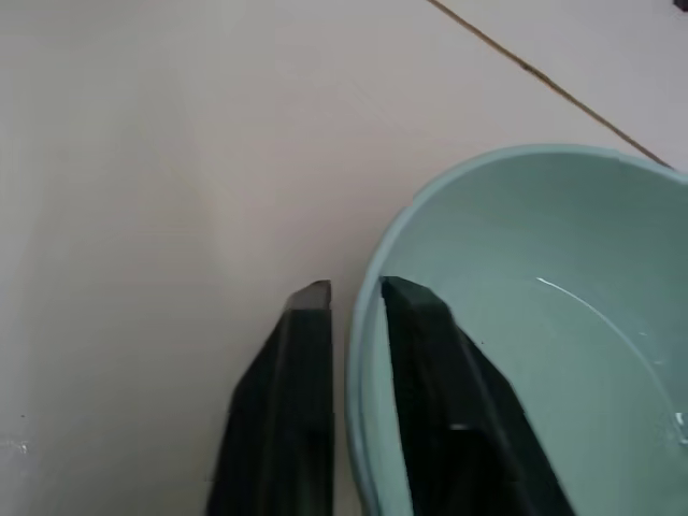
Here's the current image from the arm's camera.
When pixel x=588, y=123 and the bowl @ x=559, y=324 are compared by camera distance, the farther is pixel x=588, y=123.
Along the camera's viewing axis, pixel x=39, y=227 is 12.0 cm out.
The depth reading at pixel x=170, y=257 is 12.4 cm.
